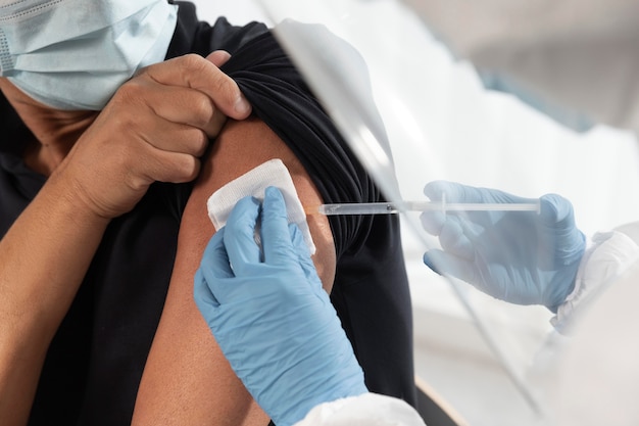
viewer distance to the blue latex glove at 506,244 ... 0.571 metres.
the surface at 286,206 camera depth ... 0.765 metres.
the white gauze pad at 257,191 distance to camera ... 0.771 metres.
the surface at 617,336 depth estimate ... 0.522 metres.
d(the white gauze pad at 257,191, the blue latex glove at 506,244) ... 0.250 metres.
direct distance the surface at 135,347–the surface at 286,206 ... 0.189 metres.
